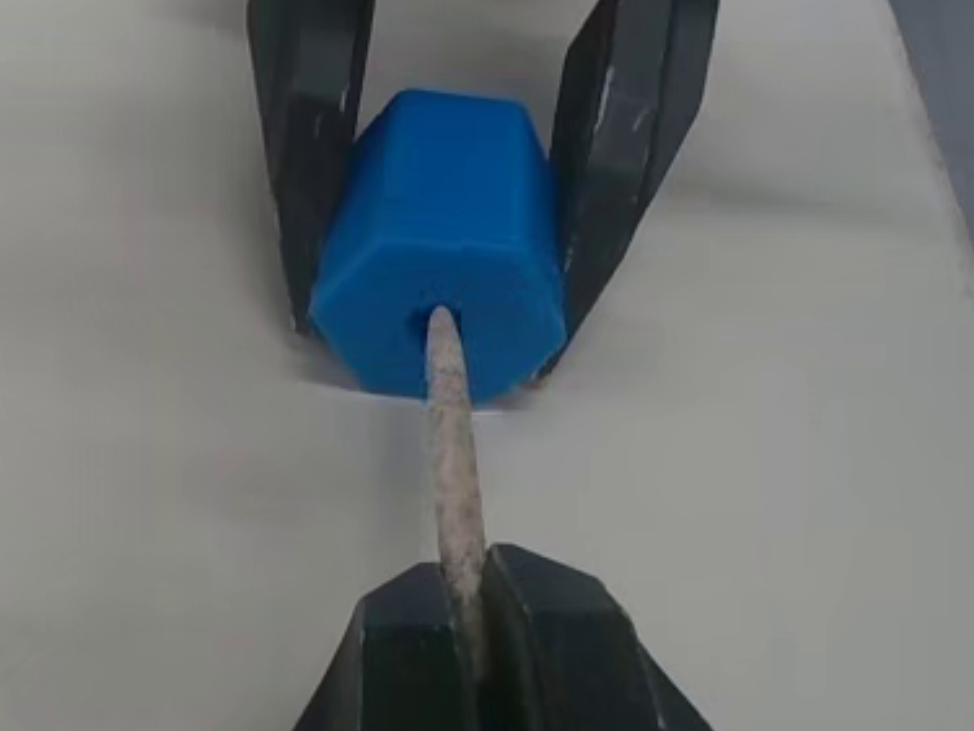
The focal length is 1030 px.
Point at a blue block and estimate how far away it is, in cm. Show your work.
Location: (444, 219)
Endpoints: (329, 237), (556, 253)
Size in the image = √((556 - 329)² + (253 - 237)²) = 228 px
Real size ≈ 2.9 cm
Depth = focal length × real size / size in the image = 1030 × 2.9 / 228 = 13.1 cm
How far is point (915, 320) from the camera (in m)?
0.168
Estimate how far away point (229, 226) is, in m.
0.153
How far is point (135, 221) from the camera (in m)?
0.152
